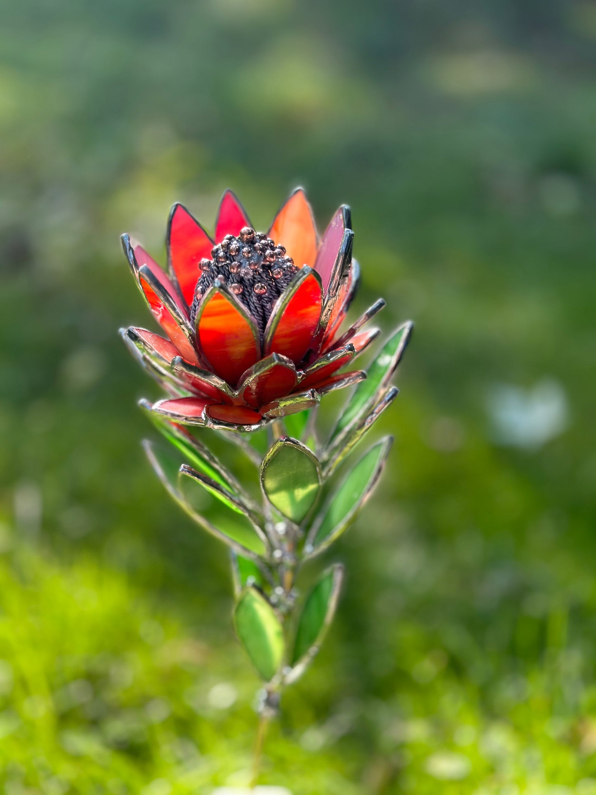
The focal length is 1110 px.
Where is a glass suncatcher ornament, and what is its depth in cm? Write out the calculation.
Location: (276, 387)
Edge pixels: (228, 192), (256, 773)
Size in pixels = sqrt((256 - 228)**2 + (773 - 192)**2) = 582 px
Real size ~ 24.7 cm
Depth = focal length * real size / size in pixels = 1110 * 24.7 / 582 = 47.1 cm
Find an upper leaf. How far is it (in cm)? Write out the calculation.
Location: (375, 377)
Edge pixels: (332, 439), (411, 324)
Size in pixels = sqrt((411 - 332)**2 + (439 - 324)**2) = 140 px
Real size ~ 6.3 cm
Depth = focal length * real size / size in pixels = 1110 * 6.3 / 140 = 50.0 cm
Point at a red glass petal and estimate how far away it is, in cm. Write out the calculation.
Location: (337, 280)
Edge pixels: (319, 343), (350, 229)
Size in pixels = sqrt((350 - 319)**2 + (343 - 229)**2) = 118 px
Real size ~ 4.7 cm
Depth = focal length * real size / size in pixels = 1110 * 4.7 / 118 = 44.2 cm
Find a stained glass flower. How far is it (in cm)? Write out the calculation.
Location: (249, 315)
Edge pixels: (149, 372), (349, 253)
Size in pixels = sqrt((349 - 149)**2 + (372 - 253)**2) = 233 px
Real size ~ 9.5 cm
Depth = focal length * real size / size in pixels = 1110 * 9.5 / 233 = 45.3 cm
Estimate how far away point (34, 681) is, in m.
0.694
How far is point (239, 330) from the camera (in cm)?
43.5
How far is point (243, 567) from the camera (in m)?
0.544
